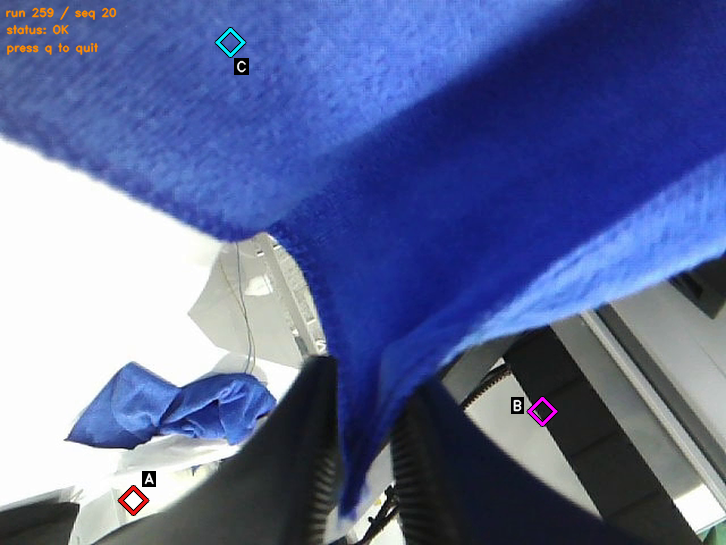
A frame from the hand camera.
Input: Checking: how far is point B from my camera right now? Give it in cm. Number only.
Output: 33.1
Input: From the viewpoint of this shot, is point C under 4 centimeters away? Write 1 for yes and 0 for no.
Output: 0
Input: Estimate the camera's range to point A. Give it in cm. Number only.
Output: 92.1
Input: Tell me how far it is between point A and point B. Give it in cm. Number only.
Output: 82.1
